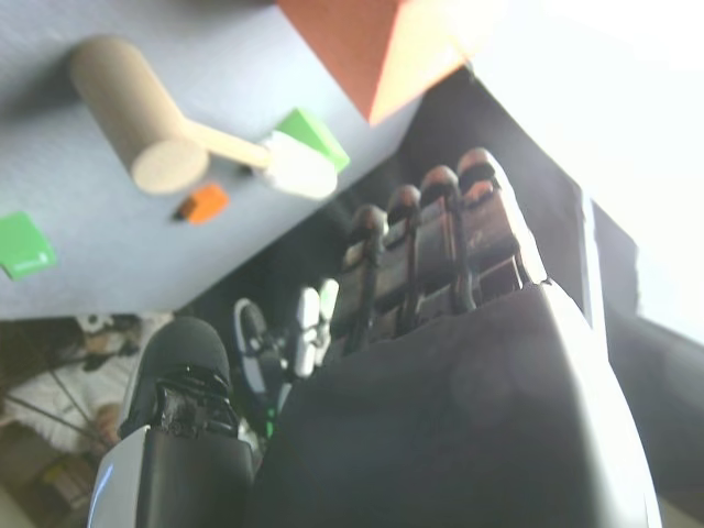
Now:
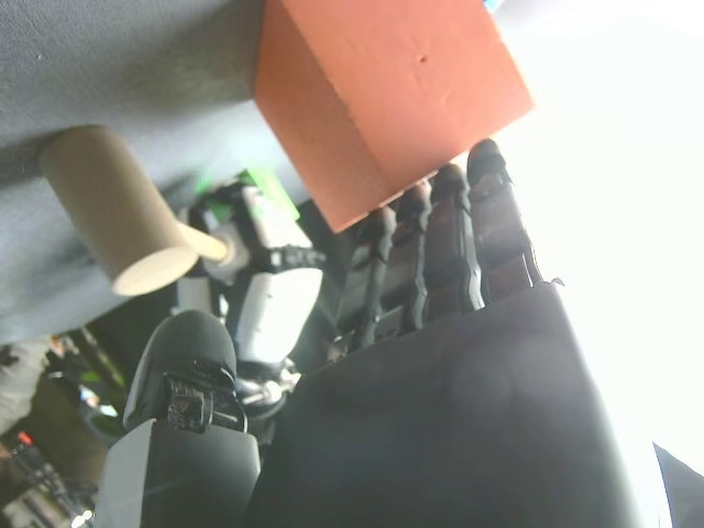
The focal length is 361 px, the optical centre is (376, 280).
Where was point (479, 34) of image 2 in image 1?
out of view
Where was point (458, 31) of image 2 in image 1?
out of view
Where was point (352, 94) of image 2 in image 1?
out of view
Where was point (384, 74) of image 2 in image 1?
out of view
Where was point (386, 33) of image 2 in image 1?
out of view
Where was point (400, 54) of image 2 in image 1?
out of view
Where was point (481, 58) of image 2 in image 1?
out of view
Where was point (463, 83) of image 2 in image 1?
out of view
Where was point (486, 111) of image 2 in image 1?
out of view
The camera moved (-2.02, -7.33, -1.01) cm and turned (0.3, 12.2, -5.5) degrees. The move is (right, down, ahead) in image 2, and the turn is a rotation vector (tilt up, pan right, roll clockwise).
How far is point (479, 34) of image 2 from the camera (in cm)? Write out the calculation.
Match in image 1: out of view, so can't triangulate
Depth by eye ≈ 17.9 cm
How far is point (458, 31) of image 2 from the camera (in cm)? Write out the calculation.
Match in image 1: out of view, so can't triangulate
Depth by eye ≈ 17.4 cm
